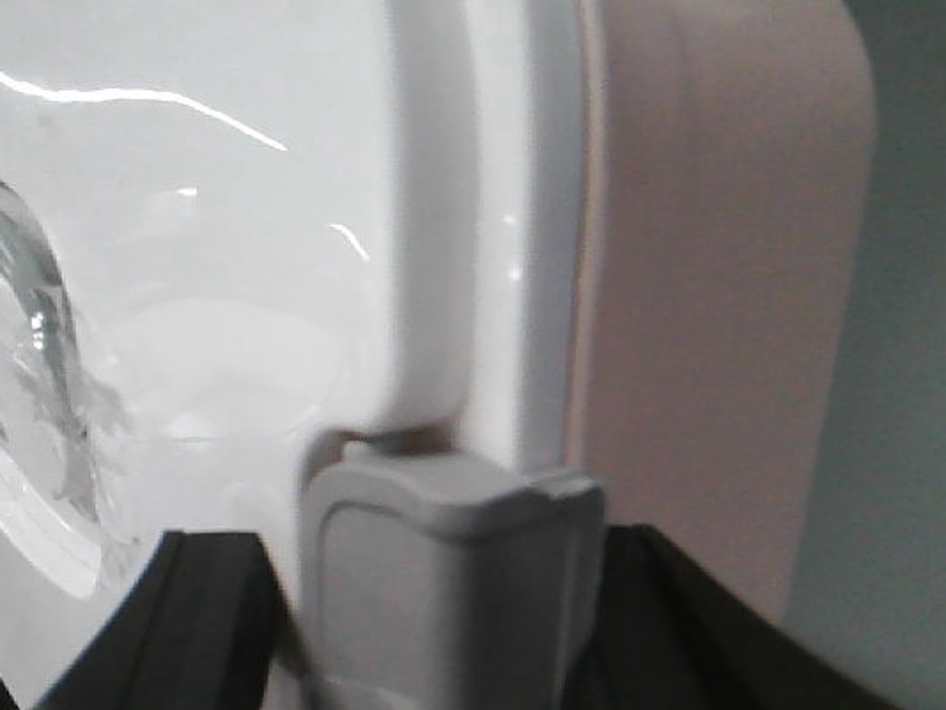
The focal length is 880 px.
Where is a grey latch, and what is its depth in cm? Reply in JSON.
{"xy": [452, 592], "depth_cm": 8.3}
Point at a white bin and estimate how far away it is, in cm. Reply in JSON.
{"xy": [224, 185], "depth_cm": 10.8}
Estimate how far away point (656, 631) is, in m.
0.09
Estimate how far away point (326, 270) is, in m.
0.10
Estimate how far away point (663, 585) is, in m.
0.10
